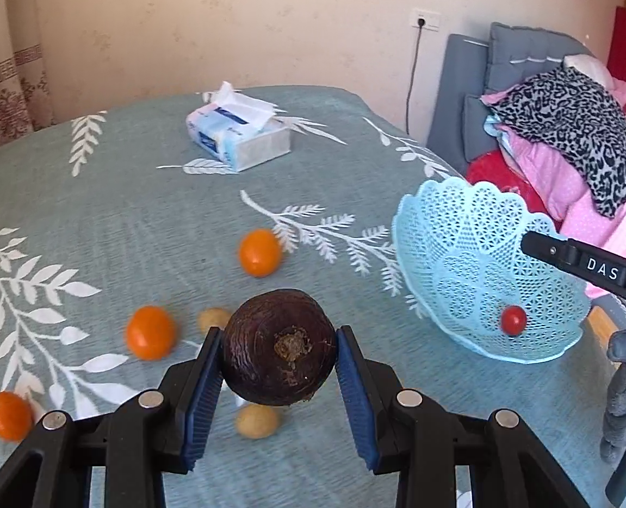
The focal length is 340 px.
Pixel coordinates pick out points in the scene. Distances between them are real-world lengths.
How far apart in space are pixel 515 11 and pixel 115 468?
7.338ft

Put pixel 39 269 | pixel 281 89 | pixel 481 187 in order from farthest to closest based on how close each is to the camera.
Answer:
pixel 281 89 > pixel 481 187 > pixel 39 269

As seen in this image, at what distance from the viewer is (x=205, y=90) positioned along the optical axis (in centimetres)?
106.2

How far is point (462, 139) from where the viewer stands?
1.461m

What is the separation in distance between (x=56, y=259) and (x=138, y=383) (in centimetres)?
17.5

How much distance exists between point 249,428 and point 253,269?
5.41 inches

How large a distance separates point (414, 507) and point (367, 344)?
0.722ft

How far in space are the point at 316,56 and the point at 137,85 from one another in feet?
2.231

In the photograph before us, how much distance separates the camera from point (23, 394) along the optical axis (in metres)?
0.174

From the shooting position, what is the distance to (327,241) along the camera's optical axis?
1.112 feet

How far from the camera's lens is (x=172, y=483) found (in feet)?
0.533

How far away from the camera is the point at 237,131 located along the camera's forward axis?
1.277 ft

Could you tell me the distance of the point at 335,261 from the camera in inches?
12.66

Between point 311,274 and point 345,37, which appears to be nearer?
point 311,274

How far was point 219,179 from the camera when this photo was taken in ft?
1.281

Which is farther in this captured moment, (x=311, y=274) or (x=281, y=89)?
(x=281, y=89)

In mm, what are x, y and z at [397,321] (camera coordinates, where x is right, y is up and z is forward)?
(73, -58, 278)

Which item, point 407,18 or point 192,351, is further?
point 407,18

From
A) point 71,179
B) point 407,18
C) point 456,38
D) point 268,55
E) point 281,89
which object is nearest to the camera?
point 71,179

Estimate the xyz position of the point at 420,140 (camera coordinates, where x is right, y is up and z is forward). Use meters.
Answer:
(0.582, 0.598, 1.660)

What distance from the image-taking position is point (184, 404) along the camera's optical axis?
70mm

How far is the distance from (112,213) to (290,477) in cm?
32.3

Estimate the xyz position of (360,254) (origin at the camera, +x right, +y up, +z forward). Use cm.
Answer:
(4.8, 0.0, 33.3)
